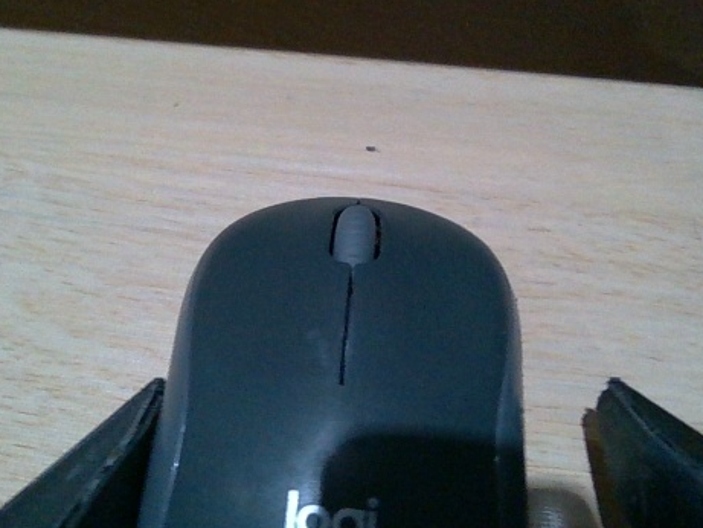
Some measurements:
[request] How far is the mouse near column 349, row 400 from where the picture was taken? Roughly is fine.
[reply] 8 cm
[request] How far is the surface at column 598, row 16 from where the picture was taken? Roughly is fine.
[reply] 17 cm
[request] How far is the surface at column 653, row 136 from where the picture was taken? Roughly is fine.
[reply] 15 cm
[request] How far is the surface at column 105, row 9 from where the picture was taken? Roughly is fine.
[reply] 17 cm
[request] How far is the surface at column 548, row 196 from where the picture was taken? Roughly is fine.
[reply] 14 cm
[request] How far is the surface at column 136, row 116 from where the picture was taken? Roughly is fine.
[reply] 15 cm
